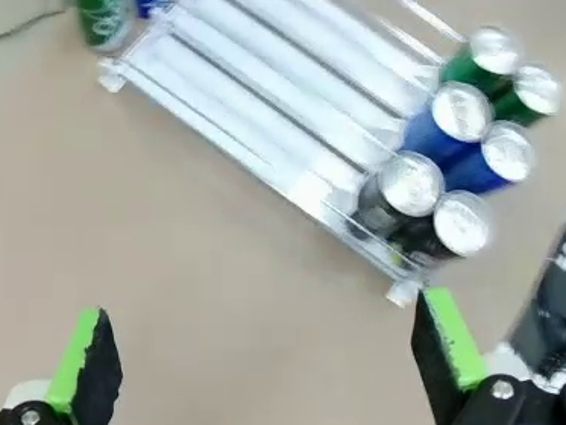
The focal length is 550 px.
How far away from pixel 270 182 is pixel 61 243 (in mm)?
209

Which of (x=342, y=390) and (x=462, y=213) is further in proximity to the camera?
(x=342, y=390)

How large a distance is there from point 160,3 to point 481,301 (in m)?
0.459

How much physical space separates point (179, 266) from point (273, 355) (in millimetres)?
122

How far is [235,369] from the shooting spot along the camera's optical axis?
49.7cm

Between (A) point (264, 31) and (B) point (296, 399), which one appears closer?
(B) point (296, 399)

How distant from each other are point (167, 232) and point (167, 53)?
18.6cm

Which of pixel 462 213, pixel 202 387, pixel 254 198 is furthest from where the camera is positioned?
pixel 254 198

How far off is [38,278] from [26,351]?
0.232 ft

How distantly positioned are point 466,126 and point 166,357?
1.086 feet

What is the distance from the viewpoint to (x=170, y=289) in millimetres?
501

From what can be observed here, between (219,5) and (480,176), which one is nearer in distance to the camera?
(480,176)

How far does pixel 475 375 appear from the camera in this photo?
10.6 centimetres

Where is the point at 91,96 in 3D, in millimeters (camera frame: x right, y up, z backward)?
(-192, 116, -523)

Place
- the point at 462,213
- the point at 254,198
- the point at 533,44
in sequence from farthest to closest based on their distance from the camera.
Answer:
the point at 533,44, the point at 254,198, the point at 462,213

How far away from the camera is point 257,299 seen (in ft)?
1.686

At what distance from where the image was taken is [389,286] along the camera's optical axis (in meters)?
0.540

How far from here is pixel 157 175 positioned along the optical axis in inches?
20.46

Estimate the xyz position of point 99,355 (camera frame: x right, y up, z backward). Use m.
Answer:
(-0.045, -0.036, -0.128)

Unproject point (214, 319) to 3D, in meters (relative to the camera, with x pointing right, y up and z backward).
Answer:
(-0.062, -0.100, -0.503)

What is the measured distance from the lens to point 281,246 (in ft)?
1.733

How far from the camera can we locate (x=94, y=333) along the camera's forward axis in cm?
12.9

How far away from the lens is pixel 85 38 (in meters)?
0.514
